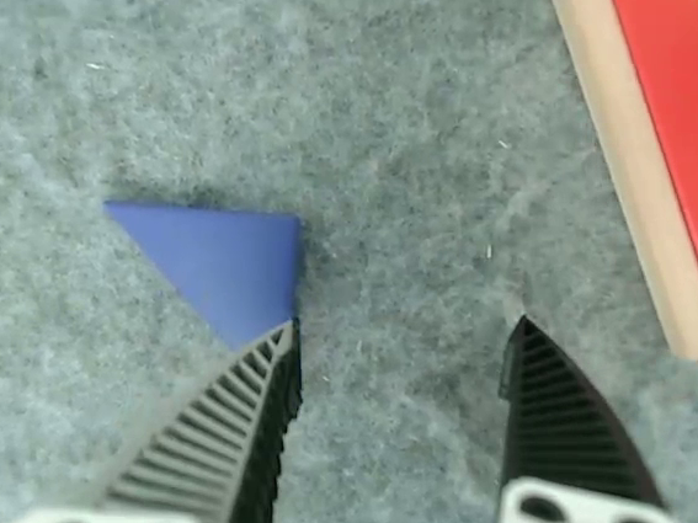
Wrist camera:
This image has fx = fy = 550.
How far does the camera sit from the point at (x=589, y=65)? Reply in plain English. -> Maybe 14.0 centimetres.
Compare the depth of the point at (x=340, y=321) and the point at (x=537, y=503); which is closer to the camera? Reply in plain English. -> The point at (x=537, y=503) is in front.
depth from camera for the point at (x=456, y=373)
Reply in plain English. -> Close to 15.3 centimetres.
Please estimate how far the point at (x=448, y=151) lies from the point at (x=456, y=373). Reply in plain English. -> roughly 6.0 centimetres
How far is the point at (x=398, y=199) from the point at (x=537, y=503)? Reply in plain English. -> It comes to 8.7 centimetres.
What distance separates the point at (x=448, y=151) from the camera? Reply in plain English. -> Approximately 14.7 centimetres.
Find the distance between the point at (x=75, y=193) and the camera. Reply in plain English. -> The depth is 14.6 centimetres.
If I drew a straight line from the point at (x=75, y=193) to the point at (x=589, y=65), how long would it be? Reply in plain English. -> About 13.5 centimetres, straight-line.
